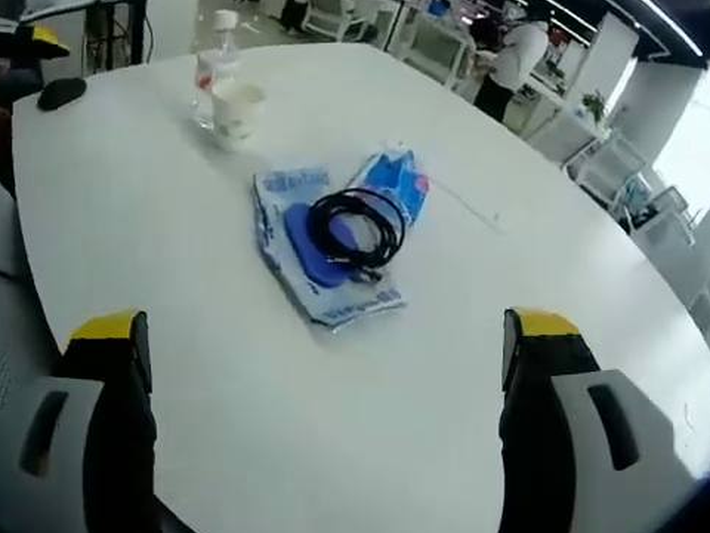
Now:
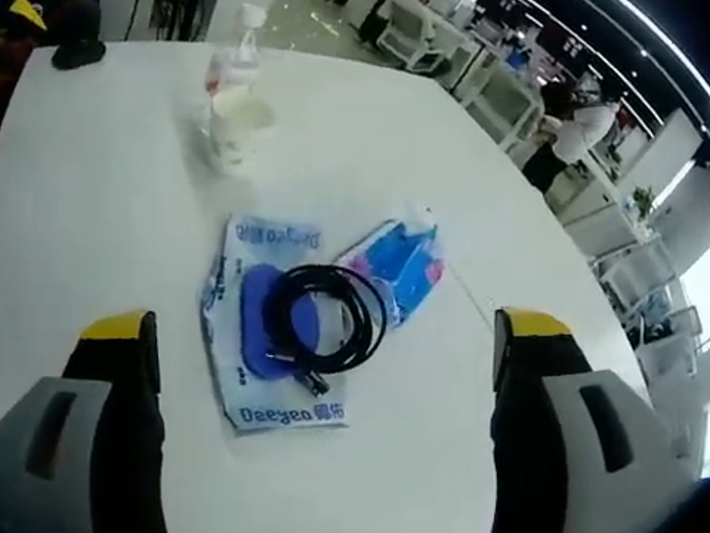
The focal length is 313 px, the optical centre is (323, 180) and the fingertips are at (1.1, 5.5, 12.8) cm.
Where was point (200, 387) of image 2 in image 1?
[283, 309]
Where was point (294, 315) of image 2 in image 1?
[333, 232]
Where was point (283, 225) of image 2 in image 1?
[298, 173]
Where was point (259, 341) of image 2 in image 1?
[316, 258]
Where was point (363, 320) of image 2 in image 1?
[384, 224]
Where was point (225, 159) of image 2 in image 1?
[234, 136]
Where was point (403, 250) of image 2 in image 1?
[392, 173]
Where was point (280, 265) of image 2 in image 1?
[307, 201]
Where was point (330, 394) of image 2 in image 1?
[384, 282]
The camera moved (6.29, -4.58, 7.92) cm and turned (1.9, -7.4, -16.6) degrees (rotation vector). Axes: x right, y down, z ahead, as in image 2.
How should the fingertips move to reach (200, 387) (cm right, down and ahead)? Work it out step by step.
Match in image 1: (283, 309)
Lens distortion: too large to triangulate
Depth ~ 19.7 cm
Right of the camera ~ -9.9 cm
Down from the camera ~ 16.6 cm
Offset = (right, down, depth) - fingertips = (-9.9, 16.6, 19.7) - (1.1, 5.5, 12.8) = (-11.0, 11.1, 6.9) cm
Between the fingers? no
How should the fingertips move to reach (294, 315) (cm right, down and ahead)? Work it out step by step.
Match in image 1: (333, 232)
Lens distortion: too large to triangulate
Depth ~ 26.6 cm
Right of the camera ~ -2.7 cm
Down from the camera ~ 12.3 cm
Offset = (right, down, depth) - fingertips = (-2.7, 12.3, 26.6) - (1.1, 5.5, 12.8) = (-3.8, 6.8, 13.8) cm
Between the fingers? no
